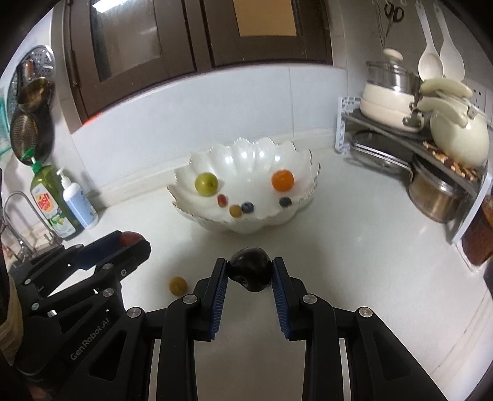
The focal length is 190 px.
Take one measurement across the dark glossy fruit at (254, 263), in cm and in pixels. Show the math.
True span: about 2.6 cm
Opposite edges: (241, 284), (263, 250)
Span in pixels = sqrt((263 - 241)^2 + (284 - 250)^2) = 40 px
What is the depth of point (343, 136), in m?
0.438
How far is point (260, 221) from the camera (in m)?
0.251
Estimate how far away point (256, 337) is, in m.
0.192
